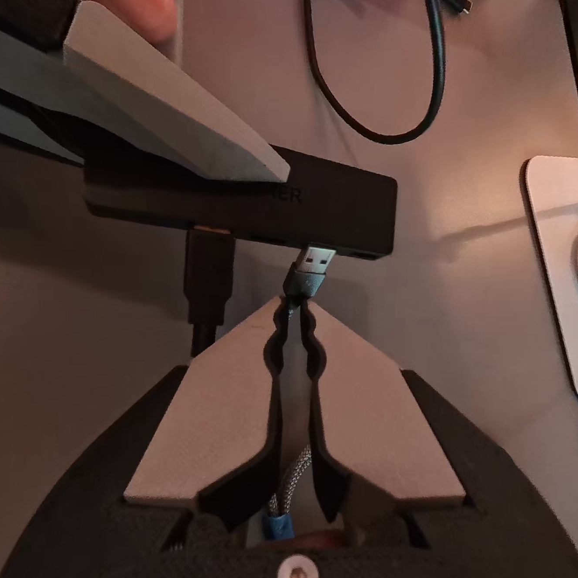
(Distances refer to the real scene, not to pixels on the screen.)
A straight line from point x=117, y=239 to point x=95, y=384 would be 2.5 inches long.
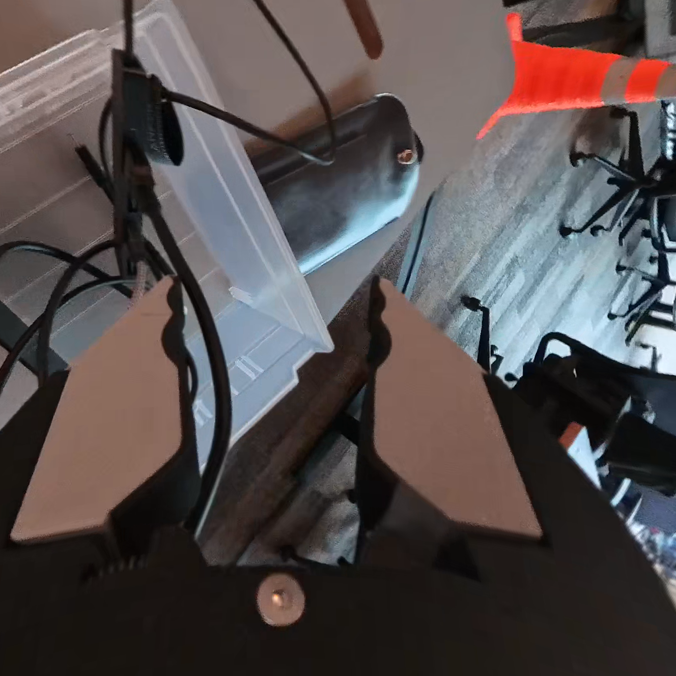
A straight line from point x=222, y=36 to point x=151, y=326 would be 10.2 inches long.
